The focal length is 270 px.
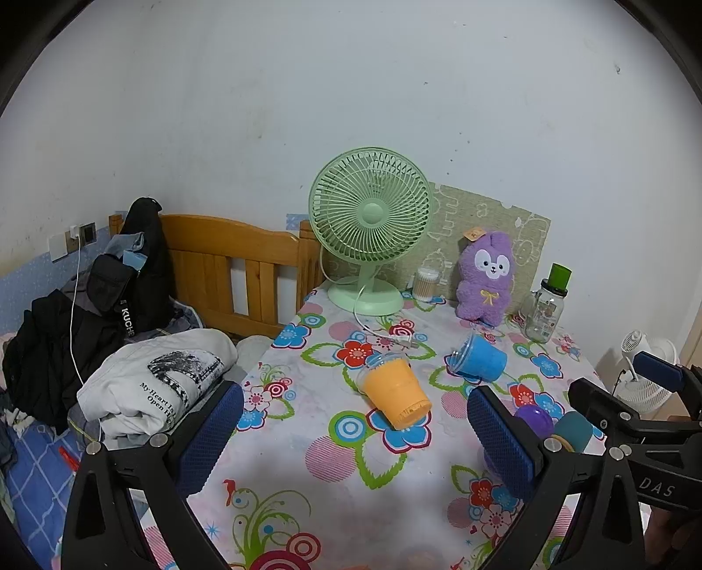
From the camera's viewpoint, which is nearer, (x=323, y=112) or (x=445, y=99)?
(x=445, y=99)

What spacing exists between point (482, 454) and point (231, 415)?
1.019ft

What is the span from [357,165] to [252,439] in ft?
1.402

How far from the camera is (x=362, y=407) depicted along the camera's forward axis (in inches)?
13.24

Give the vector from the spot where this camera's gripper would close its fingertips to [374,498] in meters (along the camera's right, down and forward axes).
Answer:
(0.022, 0.159, 0.090)

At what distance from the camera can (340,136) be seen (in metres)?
0.560

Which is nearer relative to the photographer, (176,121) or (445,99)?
(445,99)

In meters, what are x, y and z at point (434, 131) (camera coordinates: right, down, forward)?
(0.189, -0.410, 0.517)

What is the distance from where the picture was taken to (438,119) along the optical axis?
500mm

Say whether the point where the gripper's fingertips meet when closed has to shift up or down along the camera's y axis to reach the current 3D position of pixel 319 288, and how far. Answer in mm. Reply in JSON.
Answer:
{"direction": "up", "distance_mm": 78}

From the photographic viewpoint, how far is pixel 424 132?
1.715ft

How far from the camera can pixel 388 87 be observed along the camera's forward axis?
0.483 meters

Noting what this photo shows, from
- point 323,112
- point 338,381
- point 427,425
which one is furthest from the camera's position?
point 323,112

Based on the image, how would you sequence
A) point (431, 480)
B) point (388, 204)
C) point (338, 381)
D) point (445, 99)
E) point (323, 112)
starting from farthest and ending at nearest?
point (323, 112), point (445, 99), point (388, 204), point (338, 381), point (431, 480)

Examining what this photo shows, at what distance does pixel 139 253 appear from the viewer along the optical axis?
25.62 inches

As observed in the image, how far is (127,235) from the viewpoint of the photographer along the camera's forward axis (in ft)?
2.221

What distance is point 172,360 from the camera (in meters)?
0.448

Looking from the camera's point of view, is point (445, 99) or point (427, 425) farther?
point (445, 99)

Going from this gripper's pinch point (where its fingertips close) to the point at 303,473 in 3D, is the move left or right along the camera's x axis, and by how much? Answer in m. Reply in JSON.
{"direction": "left", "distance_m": 0.052}

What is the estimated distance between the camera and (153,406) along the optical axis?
1.066 ft

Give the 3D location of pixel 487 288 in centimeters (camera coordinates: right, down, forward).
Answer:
(30.1, -4.0, 55.6)

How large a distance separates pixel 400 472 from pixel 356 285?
0.447 m

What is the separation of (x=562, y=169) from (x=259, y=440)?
84.6cm

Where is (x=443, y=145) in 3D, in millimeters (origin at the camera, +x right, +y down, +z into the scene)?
(213, -378, 529)

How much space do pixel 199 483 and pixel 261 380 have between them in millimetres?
301

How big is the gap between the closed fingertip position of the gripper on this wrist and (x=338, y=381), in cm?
25.6

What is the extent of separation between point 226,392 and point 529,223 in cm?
72.9
